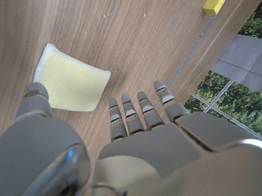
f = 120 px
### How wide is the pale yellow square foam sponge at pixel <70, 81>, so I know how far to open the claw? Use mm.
It measures about 108 millimetres.

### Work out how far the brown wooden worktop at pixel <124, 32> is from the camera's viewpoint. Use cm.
It's roughly 19.4 centimetres from the lens.

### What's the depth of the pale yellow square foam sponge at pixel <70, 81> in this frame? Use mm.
Depth: 179 millimetres.

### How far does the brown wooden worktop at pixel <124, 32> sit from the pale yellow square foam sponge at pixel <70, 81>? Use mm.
~111 millimetres

